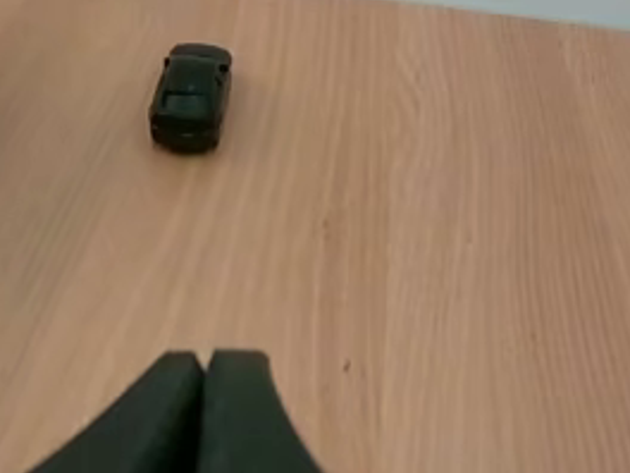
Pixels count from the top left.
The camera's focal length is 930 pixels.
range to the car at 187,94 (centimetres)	35.4
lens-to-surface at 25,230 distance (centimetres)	31.8
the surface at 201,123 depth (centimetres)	34.9
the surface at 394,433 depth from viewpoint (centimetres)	27.2
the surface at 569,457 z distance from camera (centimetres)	27.2
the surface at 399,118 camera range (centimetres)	39.3
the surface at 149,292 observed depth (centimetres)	30.3
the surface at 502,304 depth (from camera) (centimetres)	31.6
